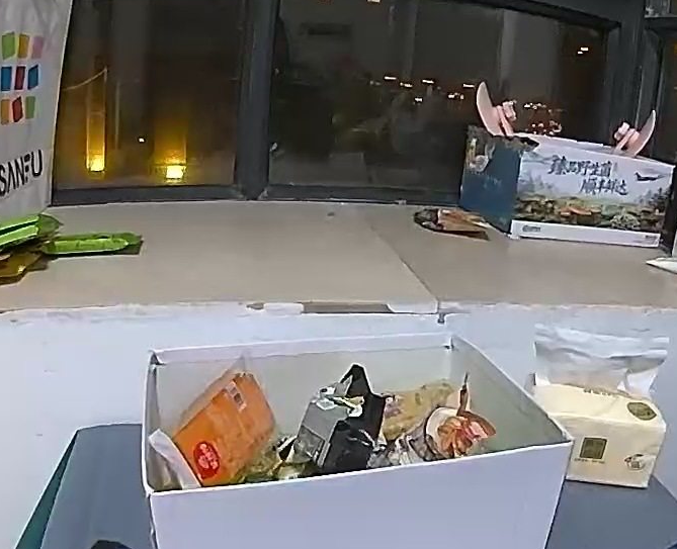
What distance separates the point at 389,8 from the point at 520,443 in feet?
2.85

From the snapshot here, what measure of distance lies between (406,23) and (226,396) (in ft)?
2.80

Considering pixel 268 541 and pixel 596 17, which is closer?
pixel 268 541

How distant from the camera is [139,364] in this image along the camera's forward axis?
59.4cm

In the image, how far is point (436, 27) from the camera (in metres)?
1.09

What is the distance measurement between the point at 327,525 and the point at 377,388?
221mm

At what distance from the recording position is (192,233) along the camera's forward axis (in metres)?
0.86

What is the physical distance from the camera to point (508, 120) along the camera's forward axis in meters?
1.07

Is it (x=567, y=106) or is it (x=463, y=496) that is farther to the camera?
(x=567, y=106)

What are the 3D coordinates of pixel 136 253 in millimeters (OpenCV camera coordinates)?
(-254, -31, 755)

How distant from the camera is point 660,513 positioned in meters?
0.49

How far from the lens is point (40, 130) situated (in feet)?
3.15

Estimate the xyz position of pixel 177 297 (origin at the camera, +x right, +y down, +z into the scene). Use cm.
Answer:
(-16.1, 2.0, 60.9)

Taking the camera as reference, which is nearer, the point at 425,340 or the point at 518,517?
the point at 518,517

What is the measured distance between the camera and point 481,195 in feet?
3.47

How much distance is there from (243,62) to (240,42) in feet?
0.12

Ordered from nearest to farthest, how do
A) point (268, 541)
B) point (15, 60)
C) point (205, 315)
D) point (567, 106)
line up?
point (268, 541) < point (205, 315) < point (15, 60) < point (567, 106)

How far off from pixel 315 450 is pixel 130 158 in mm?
818

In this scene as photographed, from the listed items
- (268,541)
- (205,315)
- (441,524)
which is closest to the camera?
(268,541)

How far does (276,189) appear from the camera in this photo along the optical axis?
112.5 centimetres

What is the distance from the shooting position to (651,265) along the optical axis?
0.88m

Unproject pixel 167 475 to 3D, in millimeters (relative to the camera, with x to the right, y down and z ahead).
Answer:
(-117, 131, 392)

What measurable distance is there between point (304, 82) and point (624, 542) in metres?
0.91
